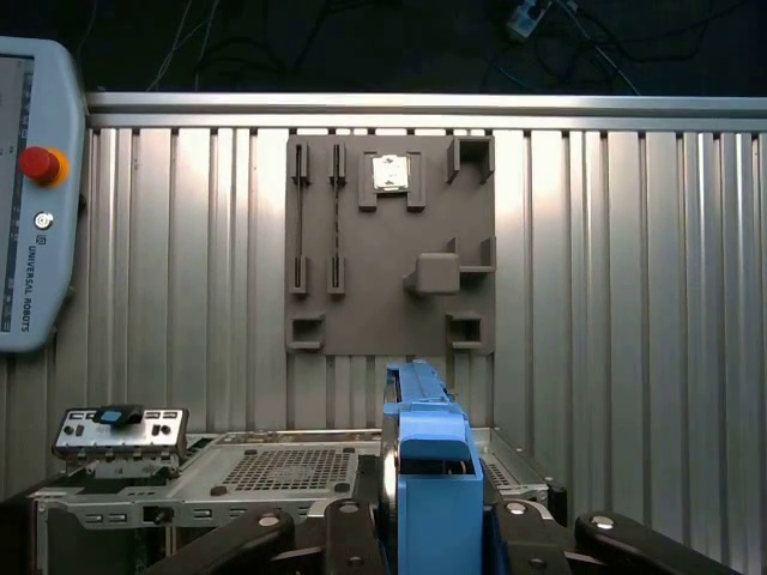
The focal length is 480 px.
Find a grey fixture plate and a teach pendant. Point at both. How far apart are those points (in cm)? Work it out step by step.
Grey fixture plate: at (390, 240), depth ≈ 47.0 cm
Teach pendant: at (36, 193), depth ≈ 43.8 cm
Gap across the image ≈ 33.3 cm
Depth gap = 47.0 - 43.8 = 3.2 cm
Distance = sqrt(gap across the image^2 + depth gap^2) = sqrt(33.3^2 + 3.2^2) = 33.5 cm
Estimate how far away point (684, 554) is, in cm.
9.4
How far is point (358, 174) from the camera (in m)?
0.463
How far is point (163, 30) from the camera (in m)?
1.324
